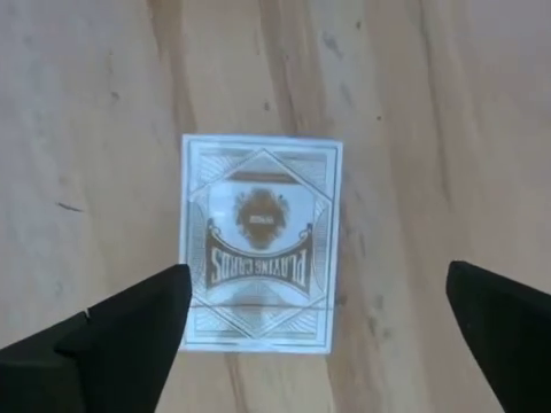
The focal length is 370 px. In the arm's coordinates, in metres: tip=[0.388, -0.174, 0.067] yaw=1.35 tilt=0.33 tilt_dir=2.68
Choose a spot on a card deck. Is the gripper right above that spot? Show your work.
Card deck: at (260, 242)
Going straight down, the gripper lands at: (297, 253)
Offset right in the image ~ -0.015 m
Offset up in the image ~ 0.005 m
Image right, in the arm's axes = (cos(yaw), sin(yaw)) = (cos(1.35), sin(1.35)) = (0.219, 0.976)
Image up, in the arm's axes = (-sin(yaw), cos(yaw)) = (-0.976, 0.219)
Move = offset right * image right + offset up * image up = -0.015 * (0.219, 0.976) + 0.005 * (-0.976, 0.219) = (-0.008, -0.014) m
Goal = tip + move = (0.388, -0.174) + (-0.008, -0.014) = (0.380, -0.188) m
Length of the move = sqrt((-0.008)**2 + (-0.014)**2) = 0.016 m
Lined up (within 0.02 m)? 0.016 < 0.02, so yes
